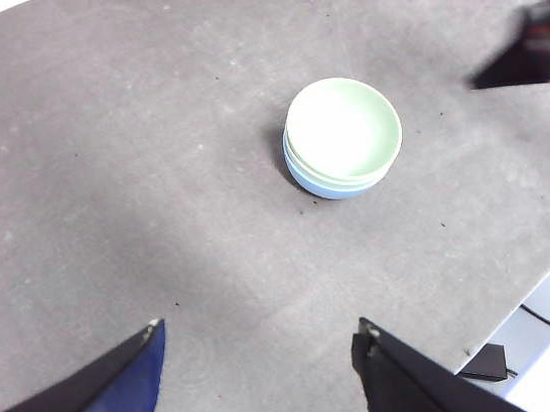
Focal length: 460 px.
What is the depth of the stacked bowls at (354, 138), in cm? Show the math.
True size: about 15.2 cm
Edge pixels: (282, 138), (401, 138)
Size in the image = 401 - 282 = 119 px
Distance from the camera = focal length * true size / size in the image = 460 * 15.2 / 119 = 58.8 cm
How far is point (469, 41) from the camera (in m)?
0.768
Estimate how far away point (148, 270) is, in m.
0.534
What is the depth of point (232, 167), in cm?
60.9
